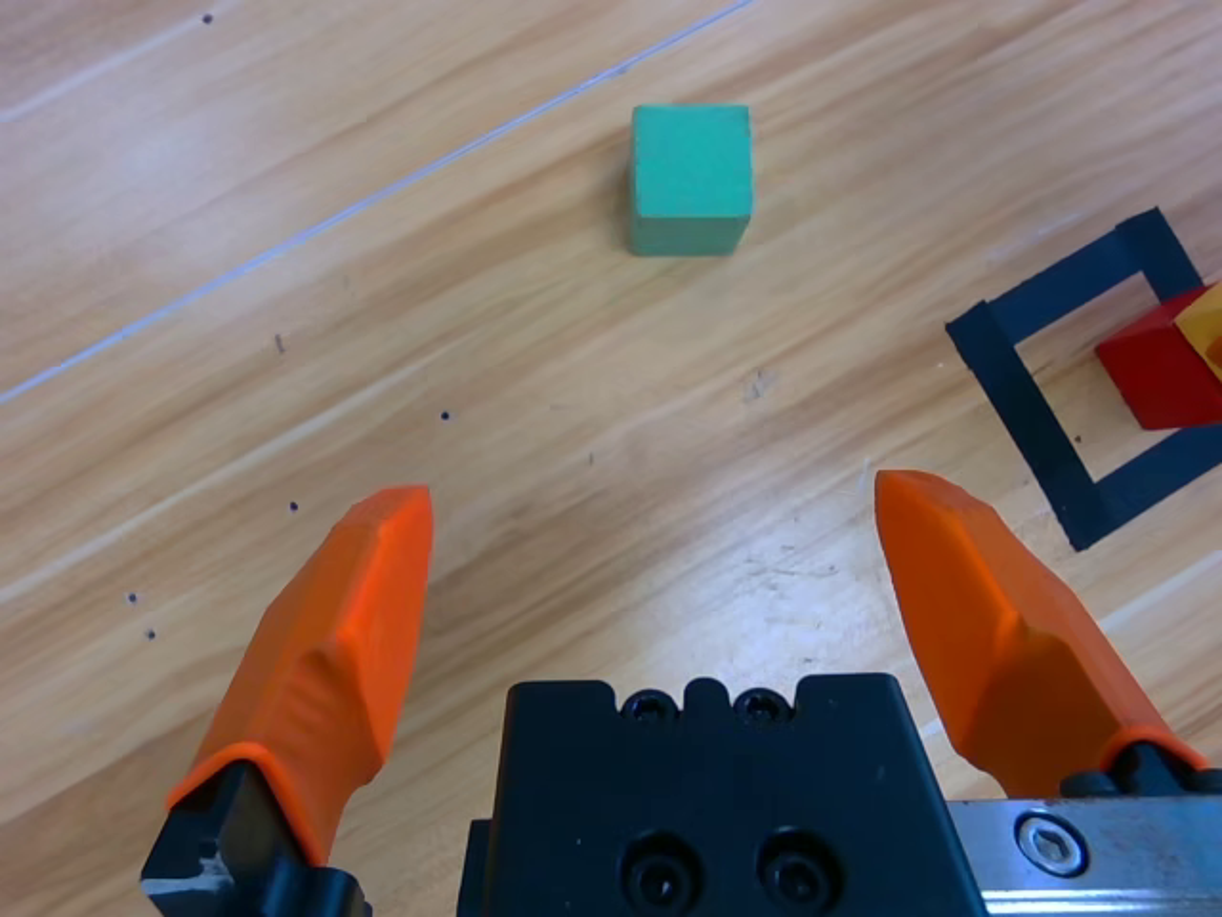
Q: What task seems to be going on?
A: A robot gripper seems to be picking up and placing colored blocks on a wooden surface.
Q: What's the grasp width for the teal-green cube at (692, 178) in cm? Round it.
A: 4 cm
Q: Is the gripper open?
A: Yes, its two fingers are spread apart.
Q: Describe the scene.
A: An open gripper with orange fingers hovers over a wood-grain surface. A green cube sits on its own near the top, while a red block and a yellow object are at the right edge by a black outlined square. A thin pale line runs diagonally across the upper left.
